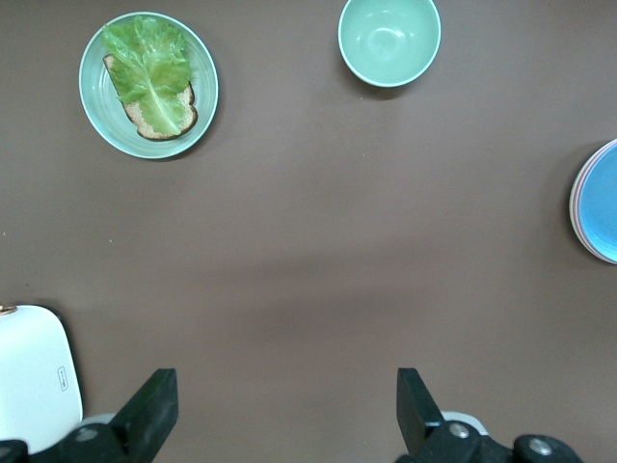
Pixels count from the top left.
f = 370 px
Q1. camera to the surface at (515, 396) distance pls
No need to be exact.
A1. 62 centimetres or so.

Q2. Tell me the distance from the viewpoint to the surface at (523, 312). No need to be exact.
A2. Somewhere near 59 centimetres.

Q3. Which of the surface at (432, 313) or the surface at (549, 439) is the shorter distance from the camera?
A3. The surface at (549, 439) is in front.

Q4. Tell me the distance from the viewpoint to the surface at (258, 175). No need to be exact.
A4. Estimated at 57 centimetres.

